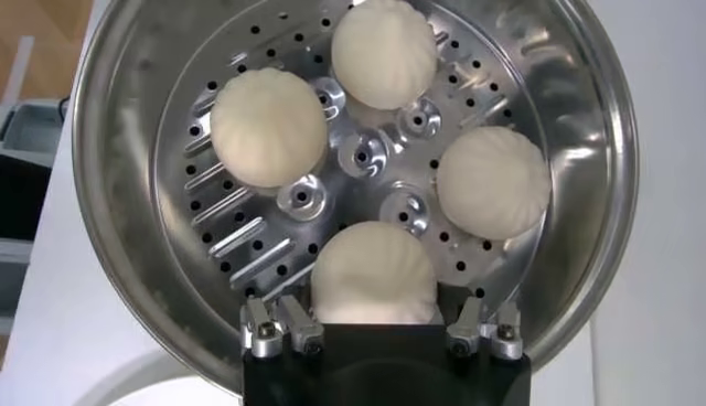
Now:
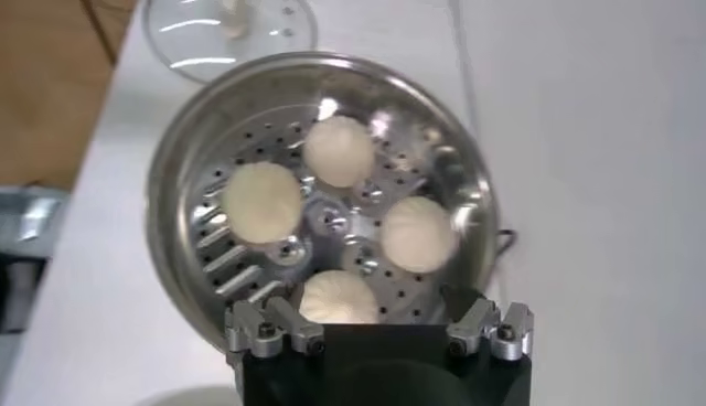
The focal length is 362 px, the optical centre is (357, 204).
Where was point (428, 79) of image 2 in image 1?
out of view
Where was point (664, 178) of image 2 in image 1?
out of view
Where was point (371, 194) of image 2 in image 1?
[426, 121]
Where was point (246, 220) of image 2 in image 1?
[243, 152]
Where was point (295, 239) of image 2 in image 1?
[314, 183]
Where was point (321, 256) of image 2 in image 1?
[351, 208]
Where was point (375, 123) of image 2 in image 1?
[439, 11]
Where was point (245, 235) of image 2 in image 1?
[242, 174]
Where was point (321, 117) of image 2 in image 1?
[359, 1]
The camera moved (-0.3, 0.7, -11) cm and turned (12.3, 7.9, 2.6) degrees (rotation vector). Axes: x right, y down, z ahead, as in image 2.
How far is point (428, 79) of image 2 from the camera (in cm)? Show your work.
Same point in image 1: out of view, so can't triangulate
Depth: about 68.4 cm
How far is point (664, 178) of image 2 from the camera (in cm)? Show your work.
Same point in image 1: out of view, so can't triangulate
Depth: about 70.1 cm
